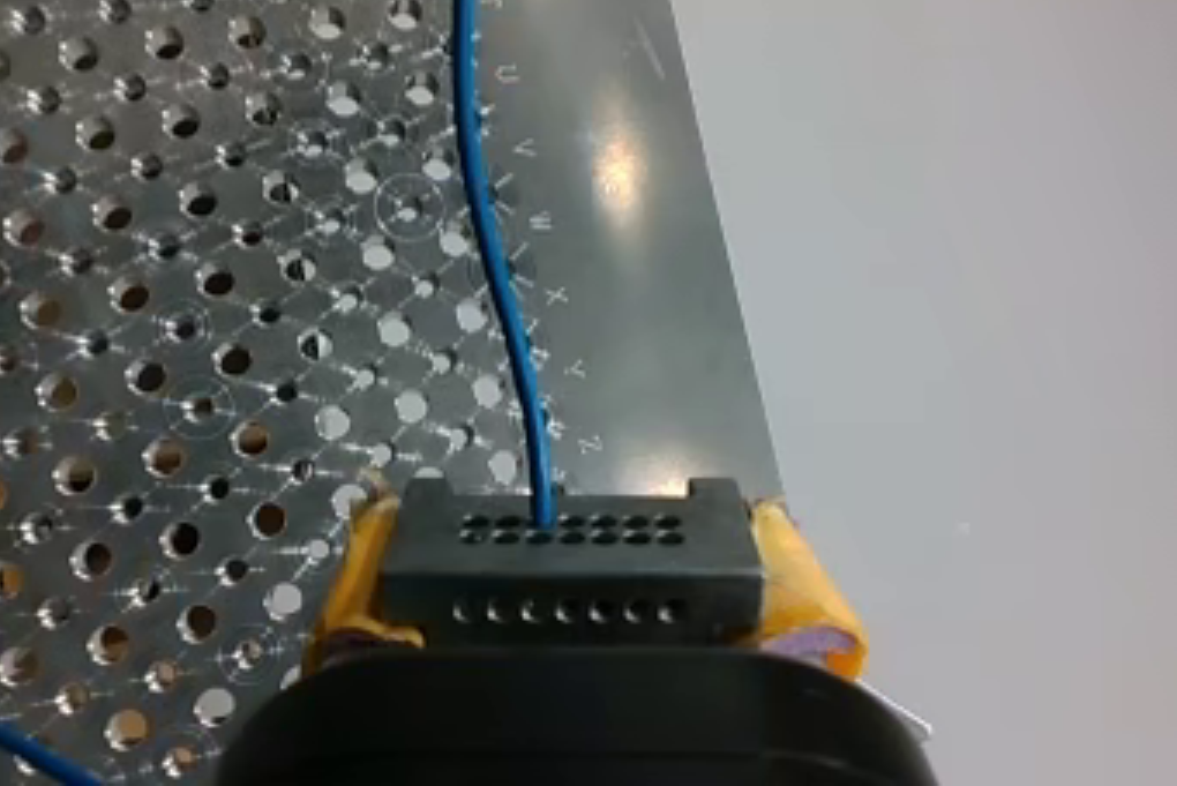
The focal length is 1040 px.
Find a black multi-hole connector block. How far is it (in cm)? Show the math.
Pixel: (638, 576)
Edges: (385, 560), (756, 560)
Size in the image = 756 - 385 = 371 px
Real size ≈ 3.9 cm
Distance = focal length × real size / size in the image = 1040 × 3.9 / 371 = 10.9 cm
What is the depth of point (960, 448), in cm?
30.5
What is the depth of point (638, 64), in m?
0.283
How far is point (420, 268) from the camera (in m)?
0.266
